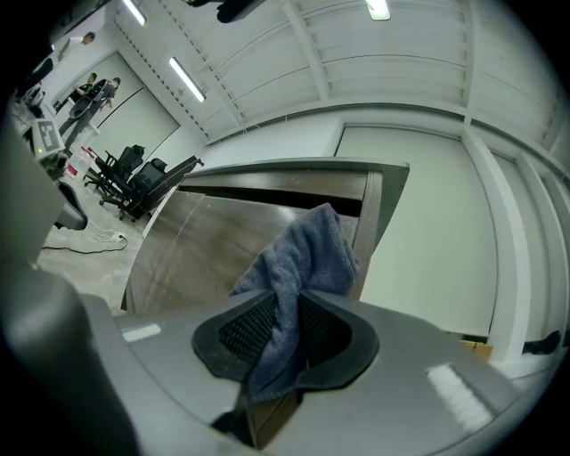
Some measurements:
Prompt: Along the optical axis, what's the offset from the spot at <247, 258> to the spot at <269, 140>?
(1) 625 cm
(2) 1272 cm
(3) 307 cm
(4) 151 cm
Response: (4)

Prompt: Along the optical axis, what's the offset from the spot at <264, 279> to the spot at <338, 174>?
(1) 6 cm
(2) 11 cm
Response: (1)

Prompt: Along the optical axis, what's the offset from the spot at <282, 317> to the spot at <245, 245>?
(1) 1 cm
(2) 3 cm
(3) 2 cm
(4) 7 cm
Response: (4)

